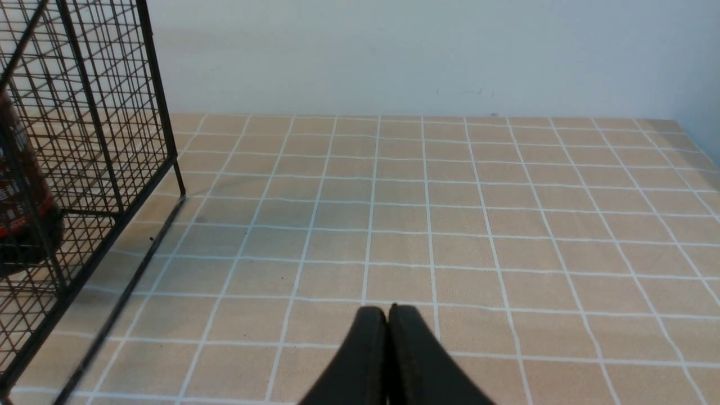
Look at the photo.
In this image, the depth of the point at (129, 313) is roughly 34.4 cm.
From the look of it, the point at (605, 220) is 43.7 cm from the camera.
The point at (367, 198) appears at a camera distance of 46.0 cm.
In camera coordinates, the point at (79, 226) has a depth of 41.2 cm.
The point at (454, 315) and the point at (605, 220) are 18.1 cm apart.
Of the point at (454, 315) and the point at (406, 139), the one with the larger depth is the point at (406, 139).
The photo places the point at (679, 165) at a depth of 51.2 cm.
